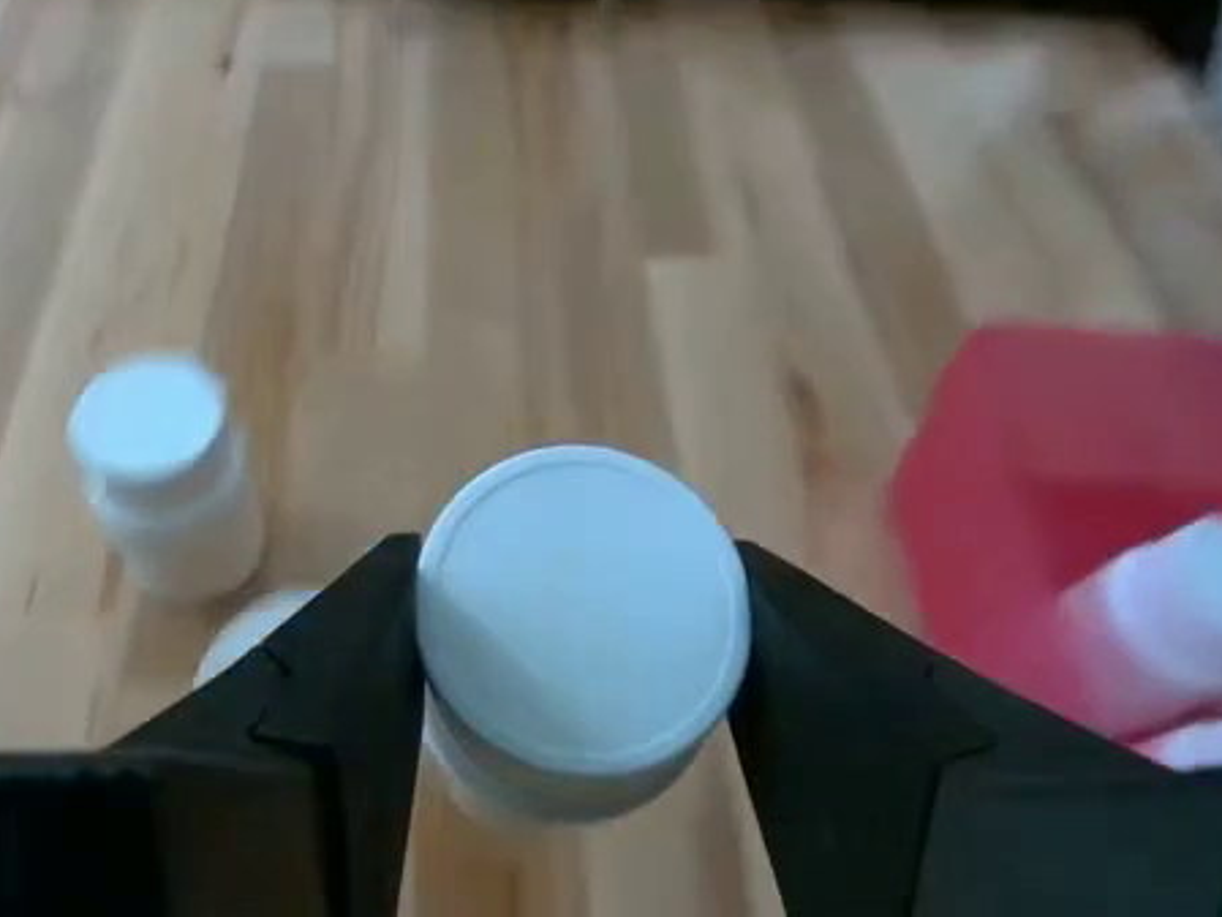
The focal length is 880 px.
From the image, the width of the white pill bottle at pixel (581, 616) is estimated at 3.4 centimetres.
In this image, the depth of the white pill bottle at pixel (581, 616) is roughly 9.0 centimetres.
